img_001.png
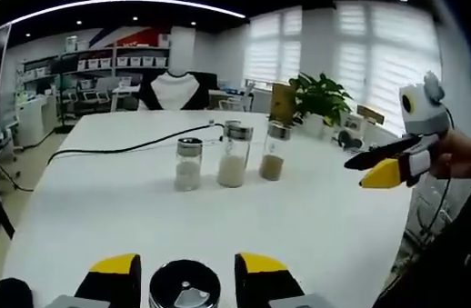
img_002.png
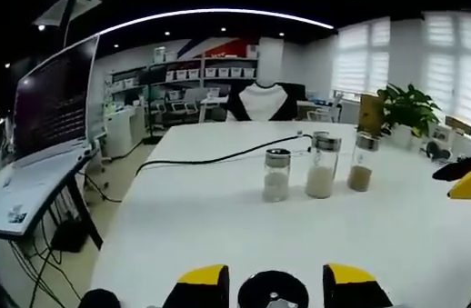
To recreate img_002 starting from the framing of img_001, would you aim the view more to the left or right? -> left
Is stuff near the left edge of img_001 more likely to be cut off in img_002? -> no
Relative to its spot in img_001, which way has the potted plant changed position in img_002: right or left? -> right
